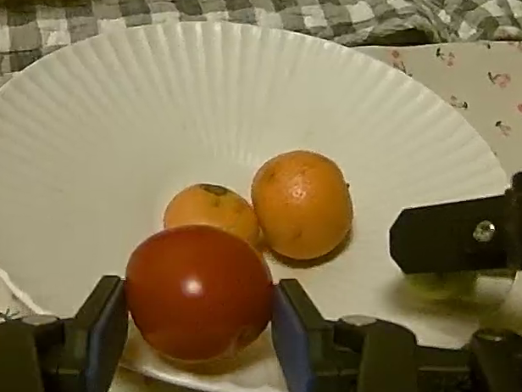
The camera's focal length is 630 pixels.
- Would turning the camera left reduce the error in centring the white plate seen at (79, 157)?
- yes
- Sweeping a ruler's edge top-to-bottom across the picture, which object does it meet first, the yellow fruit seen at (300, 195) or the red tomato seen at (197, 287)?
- the yellow fruit
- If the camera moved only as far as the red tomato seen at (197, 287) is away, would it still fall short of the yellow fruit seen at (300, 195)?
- yes
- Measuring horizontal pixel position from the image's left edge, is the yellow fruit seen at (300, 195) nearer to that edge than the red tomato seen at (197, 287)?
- no
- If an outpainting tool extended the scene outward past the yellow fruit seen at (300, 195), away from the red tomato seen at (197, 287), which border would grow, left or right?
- right
